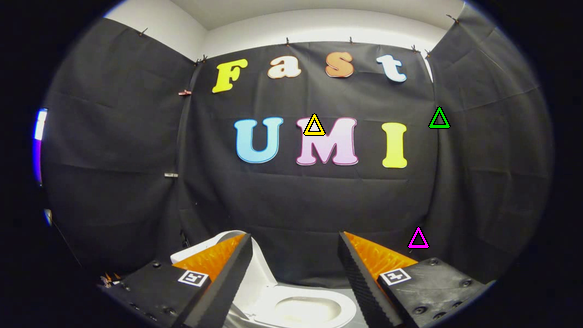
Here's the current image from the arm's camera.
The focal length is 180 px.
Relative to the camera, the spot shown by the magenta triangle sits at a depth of 84.0 centimetres.
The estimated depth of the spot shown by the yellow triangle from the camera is 102.2 centimetres.
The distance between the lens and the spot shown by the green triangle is 79.1 centimetres.
